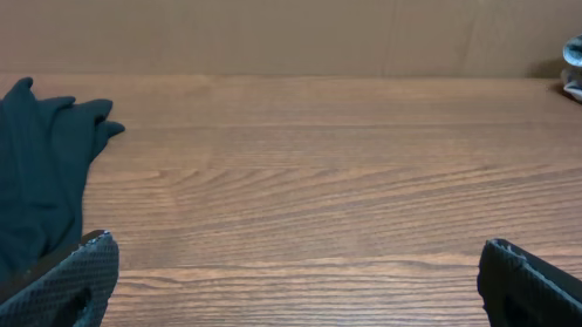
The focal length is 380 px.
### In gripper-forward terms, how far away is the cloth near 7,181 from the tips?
Around 8.2 in forward.

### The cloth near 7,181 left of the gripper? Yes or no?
Yes

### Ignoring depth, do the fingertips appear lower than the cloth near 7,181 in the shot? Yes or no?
Yes.

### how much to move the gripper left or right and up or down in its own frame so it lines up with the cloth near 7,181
Shift 10.4 in left and 5.0 in down.

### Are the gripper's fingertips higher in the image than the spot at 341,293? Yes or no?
Yes.

